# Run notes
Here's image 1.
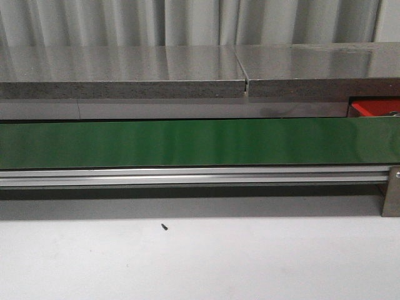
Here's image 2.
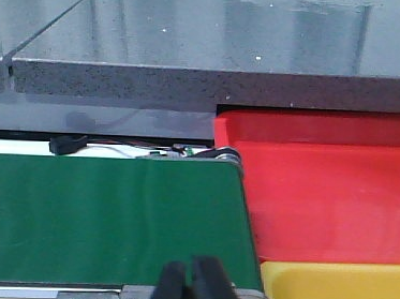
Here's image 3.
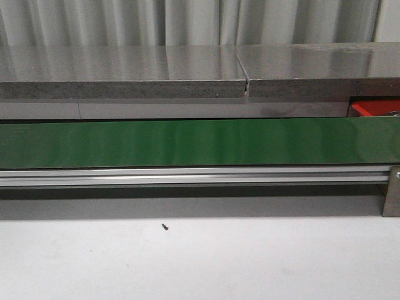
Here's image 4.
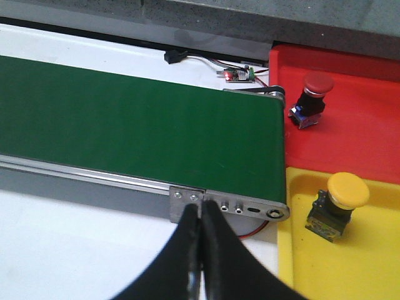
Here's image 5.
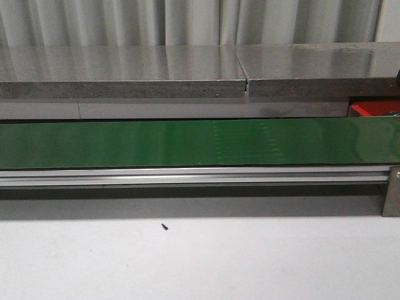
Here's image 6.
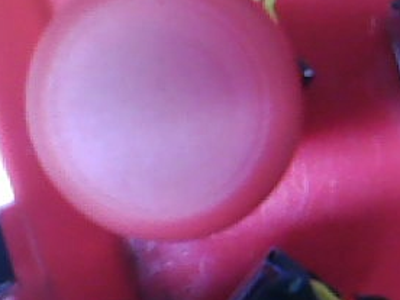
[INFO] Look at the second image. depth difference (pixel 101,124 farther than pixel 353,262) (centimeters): 22.2
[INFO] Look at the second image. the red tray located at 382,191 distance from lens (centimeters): 51.3
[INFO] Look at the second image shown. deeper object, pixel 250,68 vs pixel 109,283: pixel 250,68
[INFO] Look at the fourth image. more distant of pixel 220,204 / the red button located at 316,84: red button located at 316,84
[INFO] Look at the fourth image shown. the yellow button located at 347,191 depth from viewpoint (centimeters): 28.5
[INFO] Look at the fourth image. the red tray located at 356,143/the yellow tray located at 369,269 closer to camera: yellow tray
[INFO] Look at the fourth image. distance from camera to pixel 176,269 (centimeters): 7.1
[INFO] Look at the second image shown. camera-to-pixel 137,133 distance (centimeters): 60.1
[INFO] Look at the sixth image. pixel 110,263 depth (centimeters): 17.0
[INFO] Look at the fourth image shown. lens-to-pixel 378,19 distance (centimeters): 48.9
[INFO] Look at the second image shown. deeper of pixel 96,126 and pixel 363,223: pixel 96,126
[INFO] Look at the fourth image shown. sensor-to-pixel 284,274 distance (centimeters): 28.4
